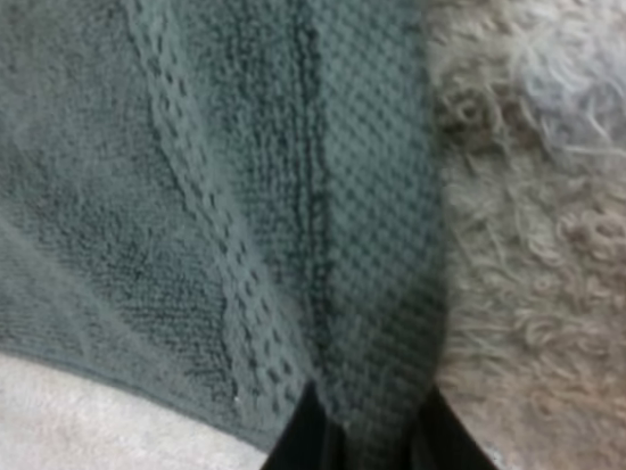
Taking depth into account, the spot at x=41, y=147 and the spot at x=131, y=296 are 4.0 cm apart.
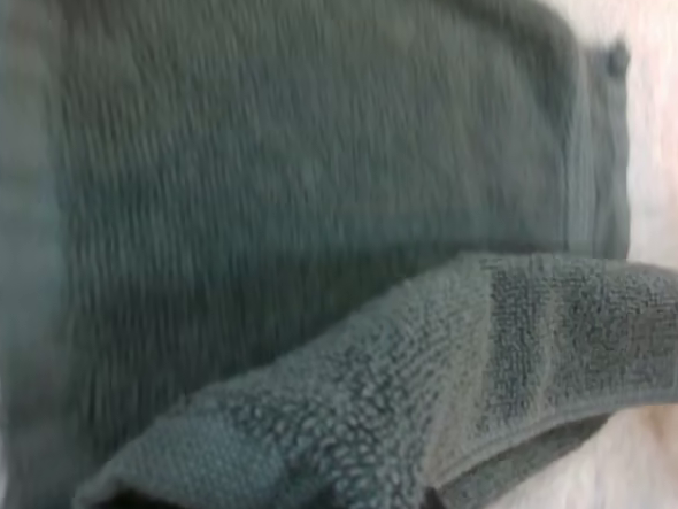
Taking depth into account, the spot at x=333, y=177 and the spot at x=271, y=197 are 1.6 cm apart.
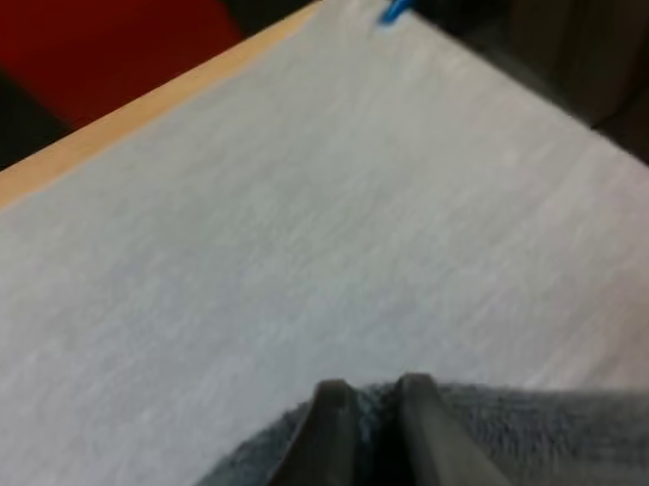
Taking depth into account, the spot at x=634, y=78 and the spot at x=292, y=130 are 109.5 cm apart.
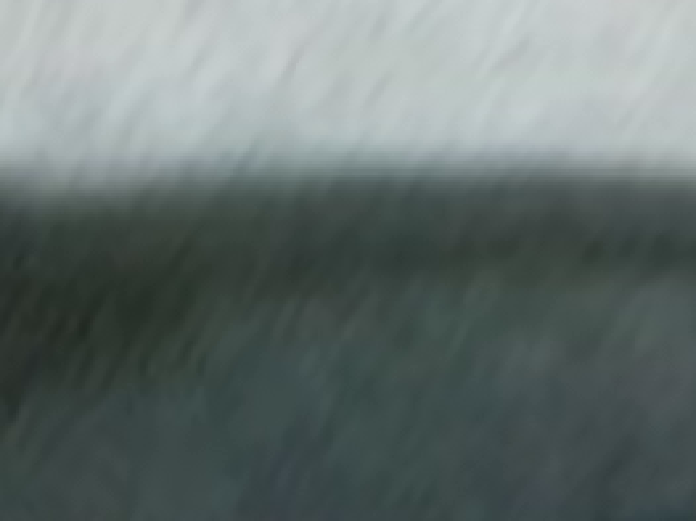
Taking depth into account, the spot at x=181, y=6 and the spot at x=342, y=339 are 6.5 cm apart.
